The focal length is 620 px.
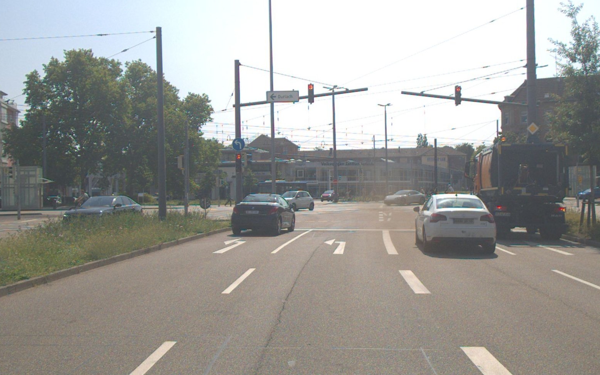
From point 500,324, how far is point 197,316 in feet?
12.0

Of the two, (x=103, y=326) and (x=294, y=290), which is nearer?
(x=103, y=326)

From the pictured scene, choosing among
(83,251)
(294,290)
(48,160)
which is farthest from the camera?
(48,160)

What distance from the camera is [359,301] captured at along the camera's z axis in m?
8.77

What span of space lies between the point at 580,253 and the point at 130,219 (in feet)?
42.1

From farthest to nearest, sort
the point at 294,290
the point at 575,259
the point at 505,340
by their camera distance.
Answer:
the point at 575,259 > the point at 294,290 > the point at 505,340

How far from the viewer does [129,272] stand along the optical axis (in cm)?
1176

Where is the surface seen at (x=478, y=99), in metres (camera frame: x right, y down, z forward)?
(8.40, -3.96, 29.01)

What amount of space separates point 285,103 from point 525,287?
800 inches

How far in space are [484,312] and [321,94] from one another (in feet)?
71.2

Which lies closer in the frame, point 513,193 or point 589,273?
point 589,273

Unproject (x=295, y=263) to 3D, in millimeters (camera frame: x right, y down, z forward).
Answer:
(-106, 1531, 13031)

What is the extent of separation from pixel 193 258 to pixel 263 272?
9.69ft

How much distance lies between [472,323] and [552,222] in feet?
45.7

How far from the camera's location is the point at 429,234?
15.5m

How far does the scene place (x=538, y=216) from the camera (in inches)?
806

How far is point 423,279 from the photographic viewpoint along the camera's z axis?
35.9ft

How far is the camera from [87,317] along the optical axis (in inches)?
303

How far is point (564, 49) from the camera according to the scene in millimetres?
20554

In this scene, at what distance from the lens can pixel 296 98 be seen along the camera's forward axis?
1133 inches

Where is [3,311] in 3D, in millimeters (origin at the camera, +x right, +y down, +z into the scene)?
(-3762, 1497, 7982)

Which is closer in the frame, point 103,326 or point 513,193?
point 103,326

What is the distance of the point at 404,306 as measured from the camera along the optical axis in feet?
27.0
